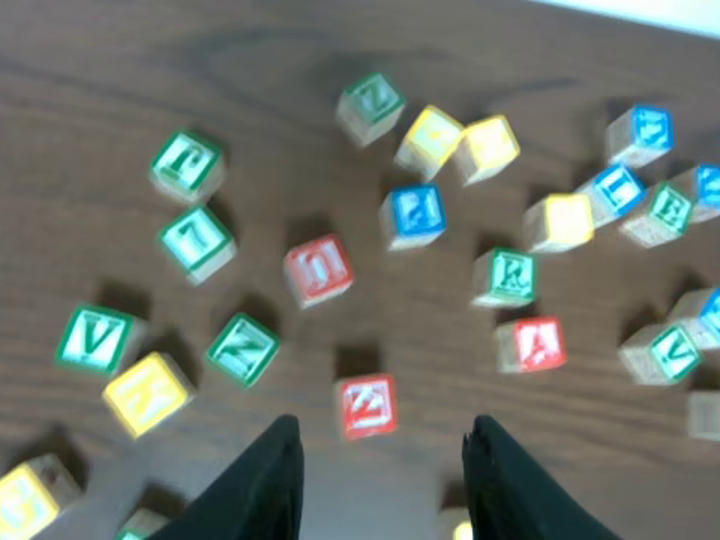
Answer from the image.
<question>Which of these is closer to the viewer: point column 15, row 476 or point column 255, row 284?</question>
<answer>Point column 15, row 476.</answer>
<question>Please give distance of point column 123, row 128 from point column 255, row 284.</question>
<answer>129 millimetres.</answer>
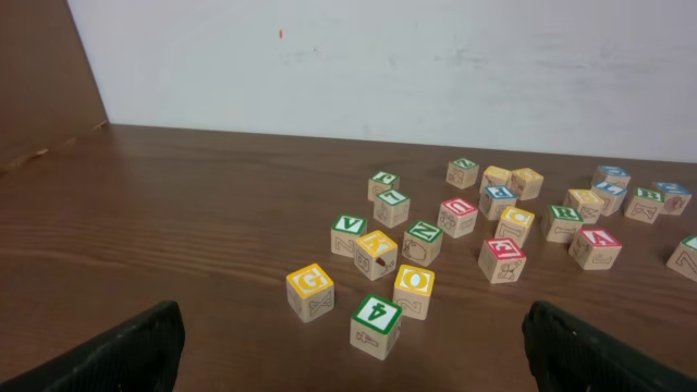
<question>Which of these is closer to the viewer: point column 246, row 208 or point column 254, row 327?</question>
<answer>Point column 254, row 327.</answer>
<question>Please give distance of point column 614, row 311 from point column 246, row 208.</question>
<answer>389 millimetres.</answer>
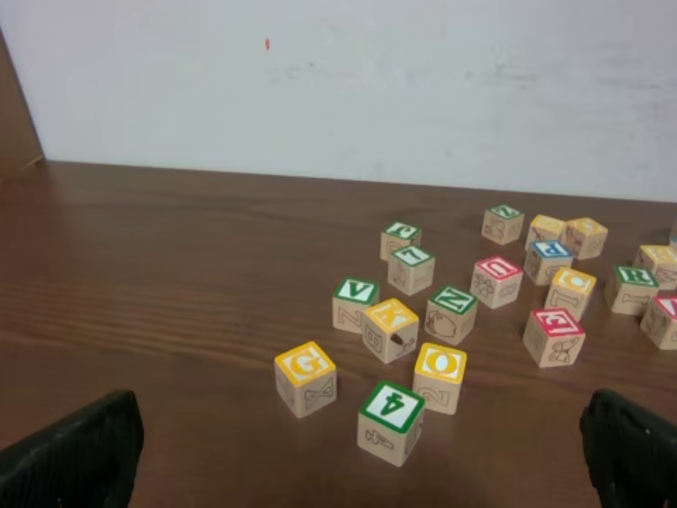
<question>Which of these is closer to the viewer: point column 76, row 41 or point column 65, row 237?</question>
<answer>Point column 65, row 237.</answer>
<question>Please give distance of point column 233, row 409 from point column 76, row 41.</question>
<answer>543 millimetres.</answer>
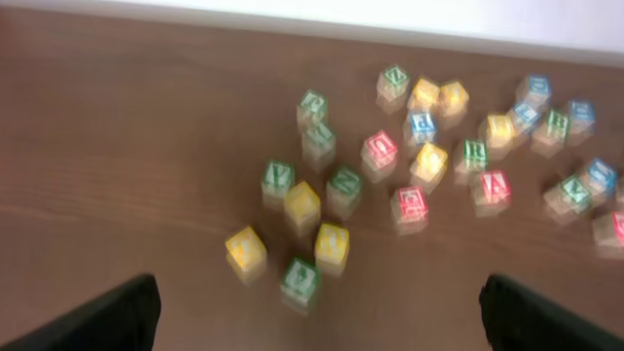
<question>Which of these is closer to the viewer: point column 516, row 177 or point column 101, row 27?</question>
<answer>Point column 516, row 177.</answer>
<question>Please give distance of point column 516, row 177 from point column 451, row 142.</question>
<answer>91 millimetres.</answer>
